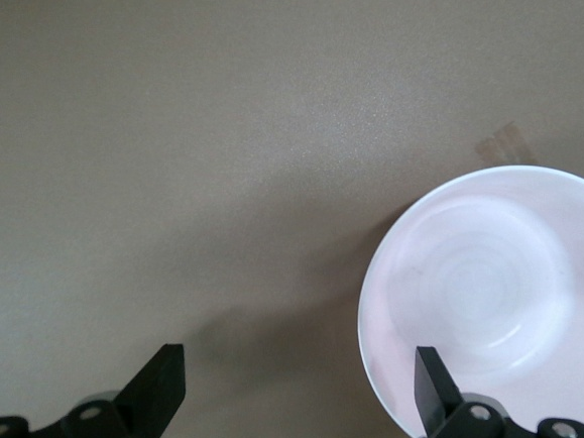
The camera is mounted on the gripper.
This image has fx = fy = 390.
Operator: need to line up on the white bowl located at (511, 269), how much each way
Tell me briefly.
Robot: 3.9 inches right and 1.2 inches up, roughly.
Operator: How far is it, along the gripper's heading, from the fingertips to the white bowl? Tell me briefly.
Robot: It's 0.9 inches.
